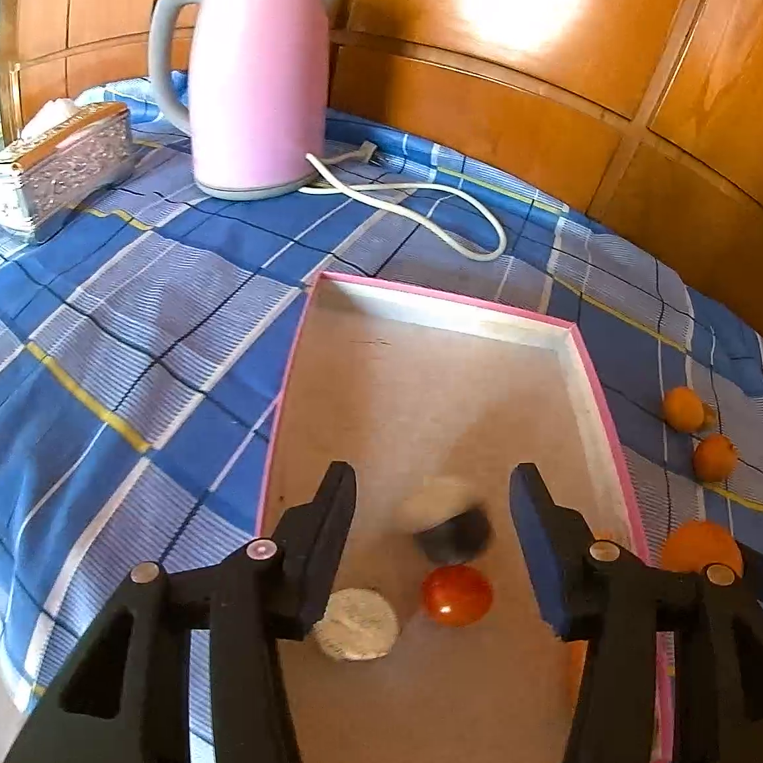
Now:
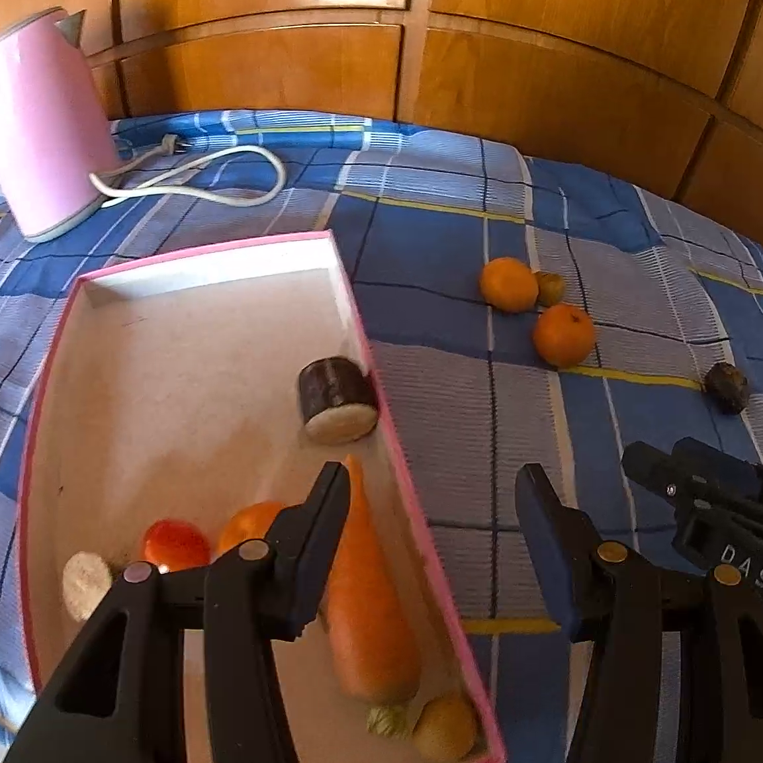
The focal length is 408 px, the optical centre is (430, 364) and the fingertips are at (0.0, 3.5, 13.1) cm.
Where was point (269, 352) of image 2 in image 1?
[517, 421]
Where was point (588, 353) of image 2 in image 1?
[724, 477]
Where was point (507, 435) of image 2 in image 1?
[676, 531]
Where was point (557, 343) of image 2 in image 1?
[713, 466]
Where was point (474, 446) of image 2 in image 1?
[657, 535]
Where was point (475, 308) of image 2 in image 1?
[655, 422]
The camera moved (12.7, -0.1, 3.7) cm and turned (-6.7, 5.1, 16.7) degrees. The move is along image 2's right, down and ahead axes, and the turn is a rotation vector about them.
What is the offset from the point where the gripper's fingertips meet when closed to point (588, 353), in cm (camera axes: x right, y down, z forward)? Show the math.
In image 1: (724, 477)
Lens distortion: too large to triangulate
Depth by eye ≈ 24.3 cm
Right of the camera ≈ 9.9 cm
Down from the camera ≈ -0.7 cm
From the fingertips = (right, down, depth) - fingertips = (9.9, -0.7, 24.3) - (0.0, 3.5, 13.1) = (9.9, -4.2, 11.2) cm
If I closed now, would that point be between the fingertips? no
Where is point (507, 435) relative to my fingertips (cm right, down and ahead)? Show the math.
In image 1: (676, 531)
Lens distortion: too large to triangulate
Depth by eye ≈ 21.2 cm
Right of the camera = (x - centre x) · depth / focal length = (507 - 430) · 21.2 / 408 = 4.0 cm
Down from the camera = (y - centre y) · depth / focal length = (435 - 364) · 21.2 / 408 = 3.7 cm
From the fingertips = (right, down, depth) - fingertips = (4.0, 3.7, 21.2) - (0.0, 3.5, 13.1) = (4.0, 0.2, 8.1) cm
If I closed now, would that point be between the fingertips? no
